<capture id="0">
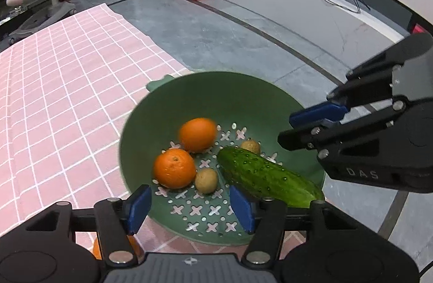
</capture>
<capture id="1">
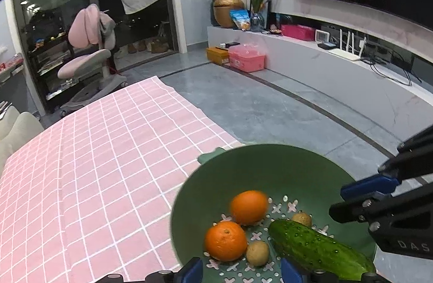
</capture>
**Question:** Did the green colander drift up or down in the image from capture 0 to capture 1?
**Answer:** down

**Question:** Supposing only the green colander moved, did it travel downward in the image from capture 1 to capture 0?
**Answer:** no

